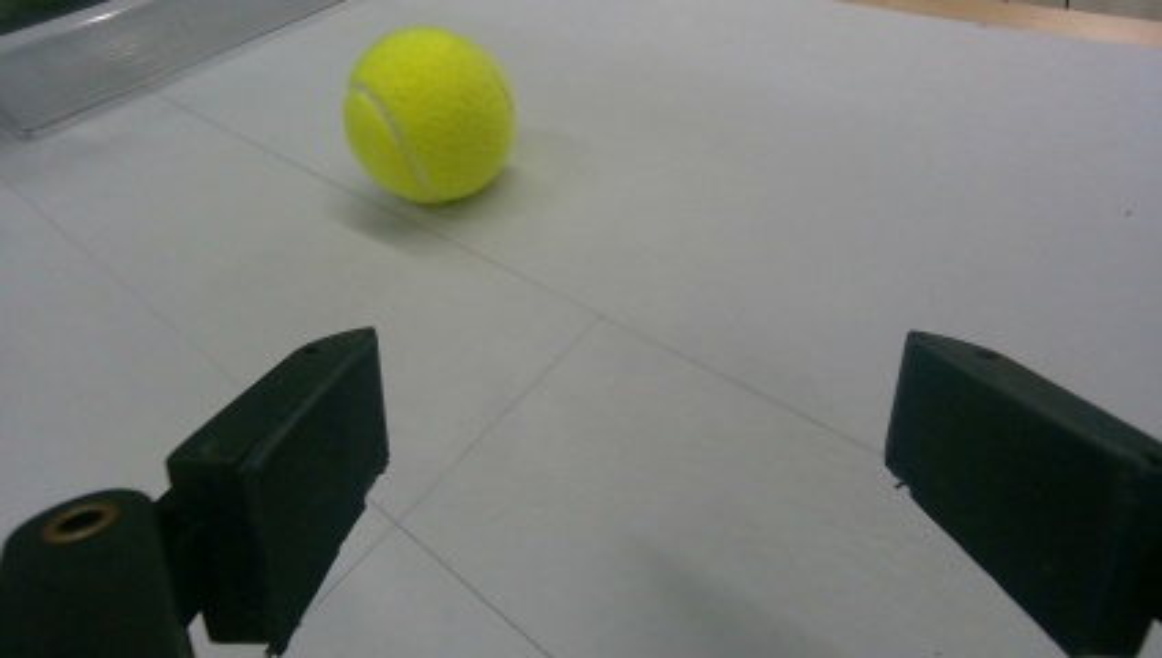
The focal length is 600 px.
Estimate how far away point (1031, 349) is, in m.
0.18
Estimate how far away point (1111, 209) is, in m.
0.22
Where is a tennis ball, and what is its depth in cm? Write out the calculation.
Pixel: (428, 113)
Edge pixels: (346, 115), (513, 115)
Span in the image = 513 - 346 = 167 px
Real span ≈ 6.2 cm
Distance from the camera = focal length * real span / span in the image = 600 * 6.2 / 167 = 22.3 cm
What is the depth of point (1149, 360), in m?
0.17
